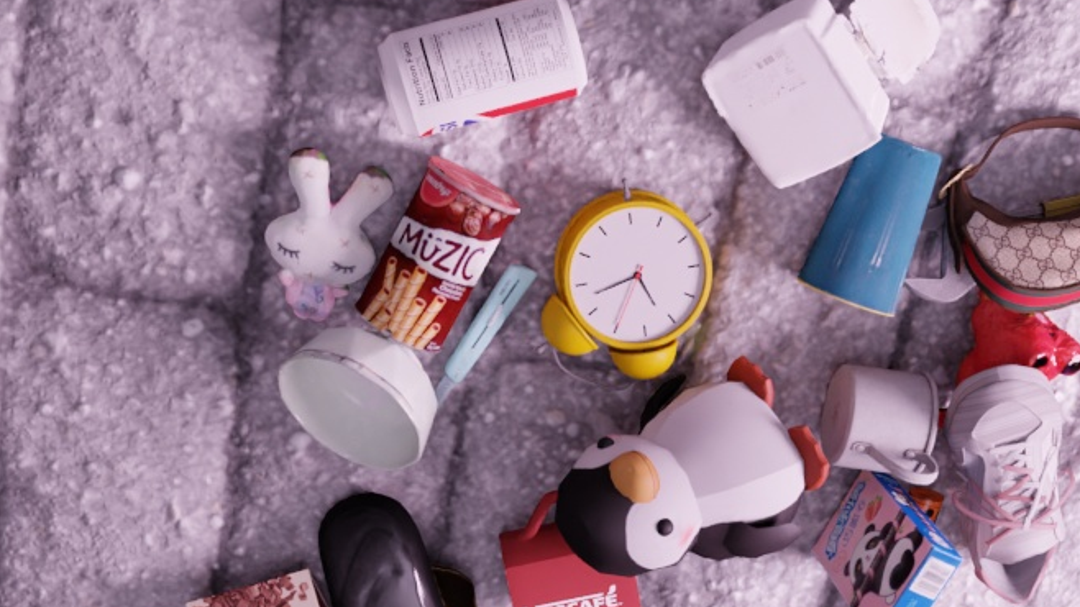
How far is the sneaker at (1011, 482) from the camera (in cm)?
116.4
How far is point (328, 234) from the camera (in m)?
1.04
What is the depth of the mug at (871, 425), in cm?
115.7
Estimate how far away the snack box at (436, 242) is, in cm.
106.3
